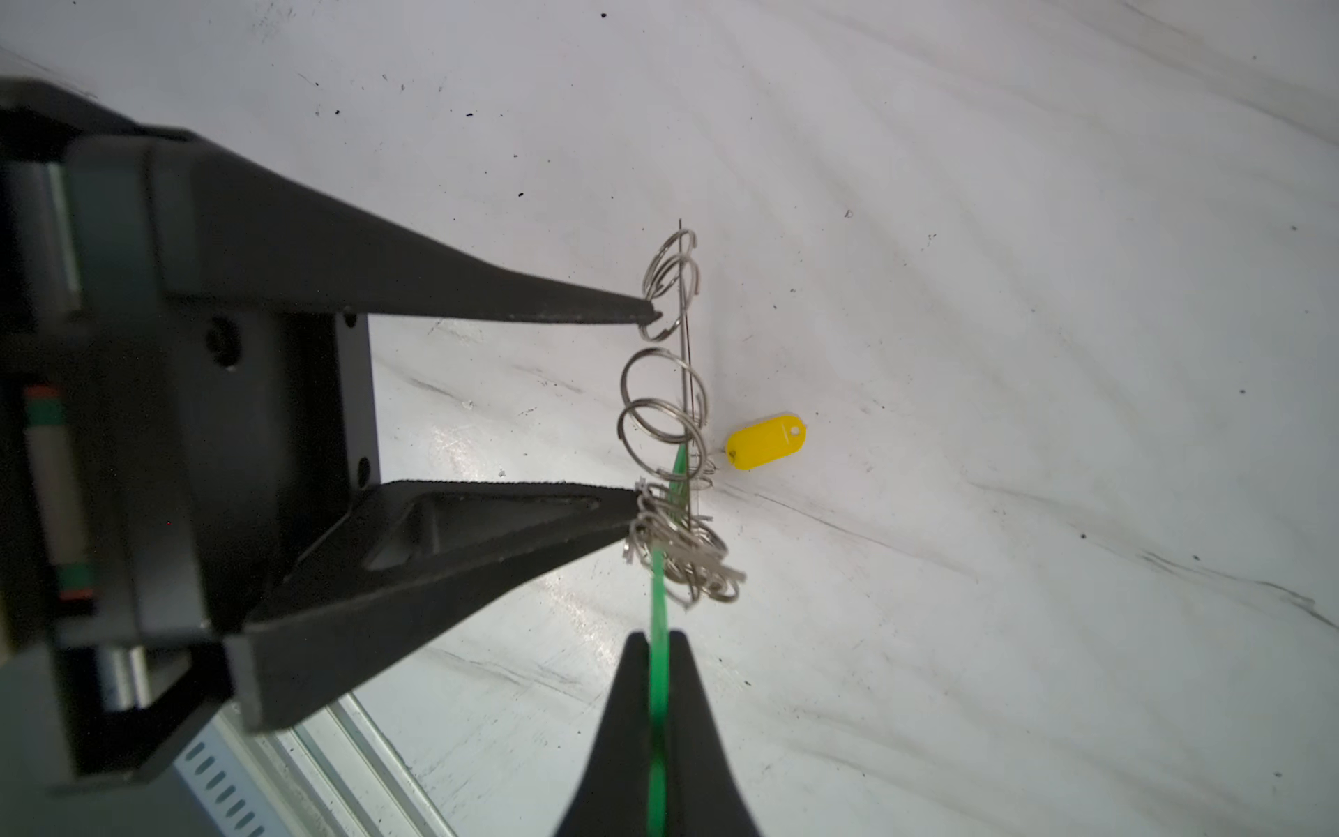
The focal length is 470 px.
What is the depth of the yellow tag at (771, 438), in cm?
27.7
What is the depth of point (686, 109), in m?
0.28
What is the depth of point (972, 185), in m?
0.27
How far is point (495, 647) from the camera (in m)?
0.30
